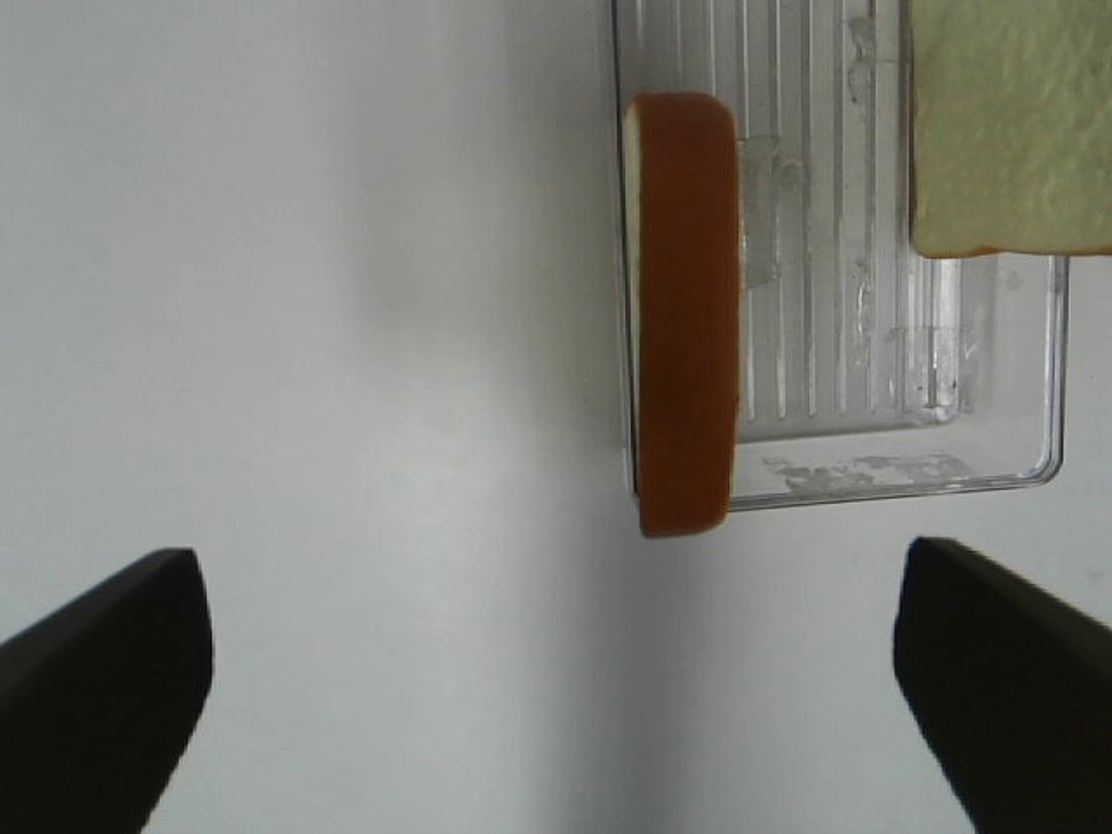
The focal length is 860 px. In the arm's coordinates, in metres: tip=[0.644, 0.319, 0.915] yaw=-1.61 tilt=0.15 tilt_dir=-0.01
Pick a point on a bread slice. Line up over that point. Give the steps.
Bread slice: pixel (1013, 73)
Where the gripper would land: (544, 357)
Gap right in the image ≈ 0.118 m
Gap up in the image ≈ 0.089 m
Image right, in the arm's axes = (cos(yaw), sin(yaw)) = (cos(-1.61), sin(-1.61)) = (-0.039, -0.999)
Image up, in the arm's axes = (-sin(yaw), cos(yaw)) = (0.999, -0.039)
Move = gap right × image right + gap up × image up = 0.118 × (-0.039, -0.999) + 0.089 × (0.999, -0.039) = (0.084, -0.121) m
Goal = tip + move = (0.644, 0.319) + (0.084, -0.121) = (0.728, 0.198) m
Length of the move = √(0.084² + (-0.121)²) = 0.147 m
Lined up already (within 0.02 m)? 0.147 ≥ 0.02, so no
